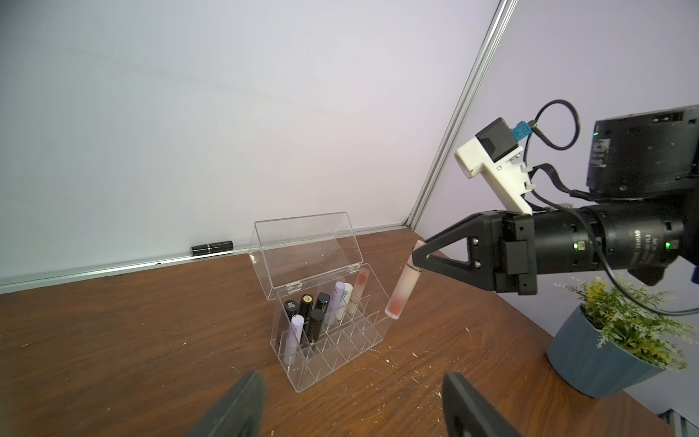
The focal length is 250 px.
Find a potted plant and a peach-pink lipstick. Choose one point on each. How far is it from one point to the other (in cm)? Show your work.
Potted plant: at (612, 341), depth ≈ 41.4 cm
Peach-pink lipstick: at (401, 293), depth ≈ 28.6 cm
Offset in the image plane ≈ 39.8 cm
Depth offset = 41.4 - 28.6 = 12.8 cm
Distance = √(offset in the image plane² + depth offset²) = √(39.8² + 12.8²) = 41.8 cm
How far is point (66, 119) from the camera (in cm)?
31.2
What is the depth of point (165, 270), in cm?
44.5
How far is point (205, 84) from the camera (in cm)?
37.0
